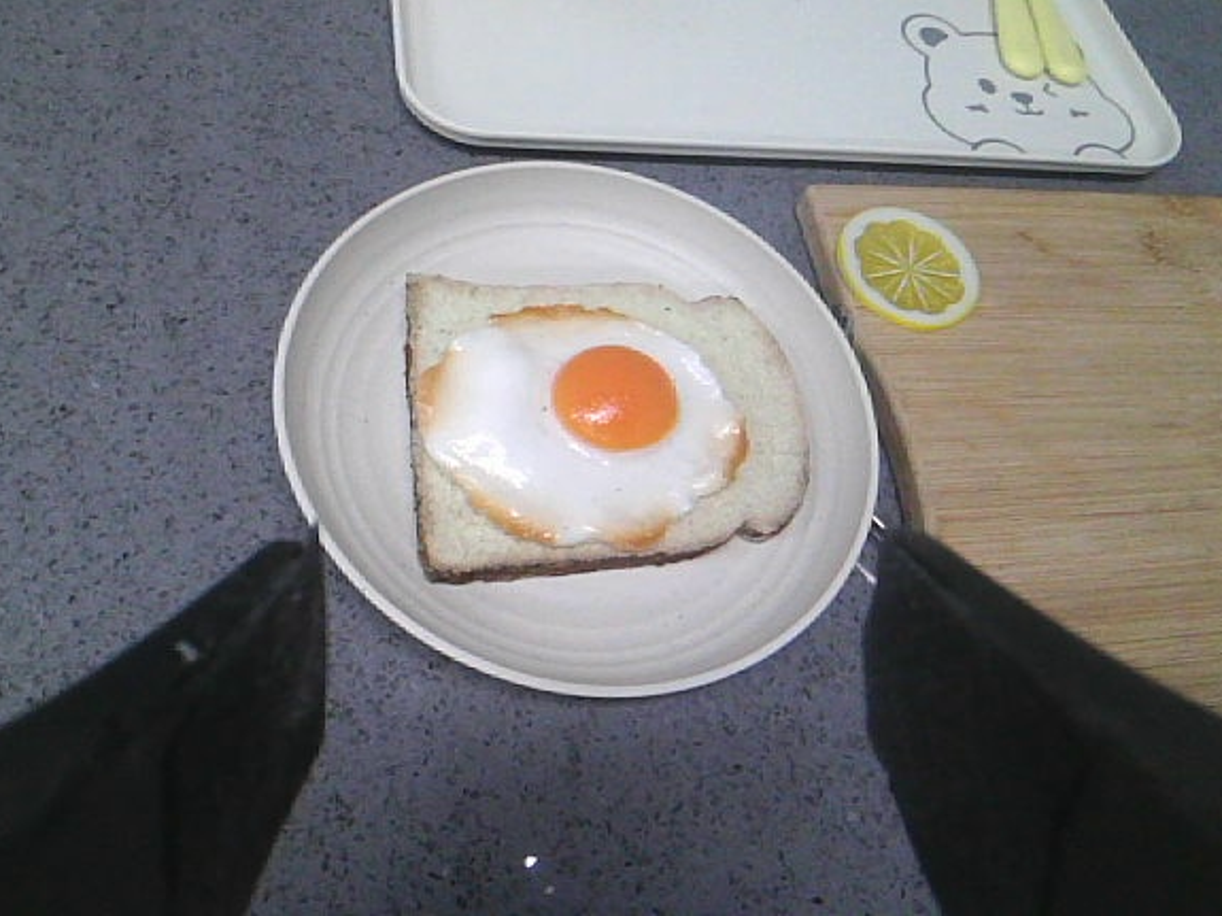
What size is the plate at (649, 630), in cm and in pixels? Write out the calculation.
Physical span ≈ 19.5 cm
Opposite edges: (301, 291), (850, 566)
Span in pixels = √((850 - 301)² + (566 - 291)²) = 614 px
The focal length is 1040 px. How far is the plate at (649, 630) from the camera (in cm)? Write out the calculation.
Depth = focal length × physical span / span in pixels = 1040 × 19.5 / 614 = 33.0 cm
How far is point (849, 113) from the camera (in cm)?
48.2
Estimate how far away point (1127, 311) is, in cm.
42.9
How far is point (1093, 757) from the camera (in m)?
0.074
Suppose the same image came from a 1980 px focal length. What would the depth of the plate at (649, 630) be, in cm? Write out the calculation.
Depth = focal length × physical span / span in pixels = 1980 × 19.5 / 614 = 62.9 cm
